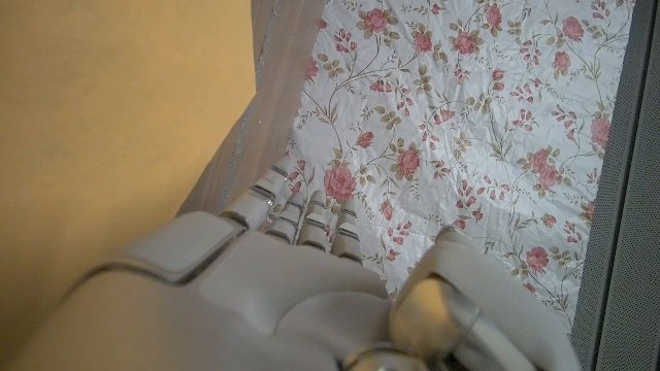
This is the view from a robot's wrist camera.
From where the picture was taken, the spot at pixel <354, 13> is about 564 mm away.
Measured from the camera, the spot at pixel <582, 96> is 618 mm away.
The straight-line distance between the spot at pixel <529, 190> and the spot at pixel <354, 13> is 611 mm.
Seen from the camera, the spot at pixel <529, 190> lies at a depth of 597 mm.
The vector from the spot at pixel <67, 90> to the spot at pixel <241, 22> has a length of 152 mm.
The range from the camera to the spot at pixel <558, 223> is 596 mm.
